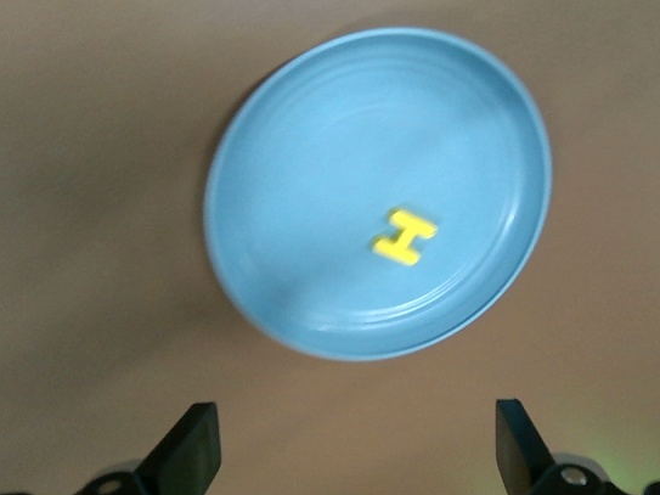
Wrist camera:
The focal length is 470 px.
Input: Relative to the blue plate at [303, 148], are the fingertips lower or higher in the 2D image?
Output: In the 2D image, the fingertips appear lower than the blue plate at [303, 148].
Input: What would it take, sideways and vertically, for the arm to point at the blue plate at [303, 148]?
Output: Adjust 1 inch left and 4 inches up.
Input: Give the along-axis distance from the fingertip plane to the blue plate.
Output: It's 4 inches.
